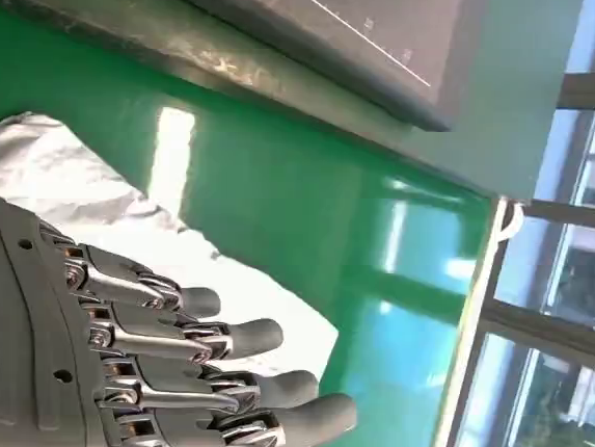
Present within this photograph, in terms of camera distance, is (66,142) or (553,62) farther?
(553,62)

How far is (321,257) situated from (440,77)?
0.177 meters

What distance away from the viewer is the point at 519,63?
1.795ft

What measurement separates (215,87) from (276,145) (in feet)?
0.248

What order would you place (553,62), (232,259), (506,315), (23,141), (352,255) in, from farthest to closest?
(506,315)
(553,62)
(352,255)
(232,259)
(23,141)

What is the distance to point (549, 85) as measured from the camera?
641mm

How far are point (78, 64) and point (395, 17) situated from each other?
193 mm

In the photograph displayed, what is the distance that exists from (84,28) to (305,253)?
249 millimetres

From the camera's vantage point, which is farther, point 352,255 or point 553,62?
point 553,62

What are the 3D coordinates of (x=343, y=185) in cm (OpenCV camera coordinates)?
(4.0, -3.4, 41.0)

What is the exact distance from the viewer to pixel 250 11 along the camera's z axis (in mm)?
220

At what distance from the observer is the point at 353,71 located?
0.286 m

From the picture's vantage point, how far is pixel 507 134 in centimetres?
57.1

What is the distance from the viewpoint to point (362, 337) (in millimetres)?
509

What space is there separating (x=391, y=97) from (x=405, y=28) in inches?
1.81

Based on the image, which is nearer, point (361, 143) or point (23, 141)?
point (23, 141)

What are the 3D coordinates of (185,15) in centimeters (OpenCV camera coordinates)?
(-5.6, -10.4, 22.3)

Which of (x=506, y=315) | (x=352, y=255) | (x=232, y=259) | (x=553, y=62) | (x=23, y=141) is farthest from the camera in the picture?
(x=506, y=315)

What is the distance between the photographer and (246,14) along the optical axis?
22.2 centimetres

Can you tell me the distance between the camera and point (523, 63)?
1.827ft

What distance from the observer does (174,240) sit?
276 mm

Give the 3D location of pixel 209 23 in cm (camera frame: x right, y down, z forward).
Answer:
(-4.6, -10.4, 23.3)
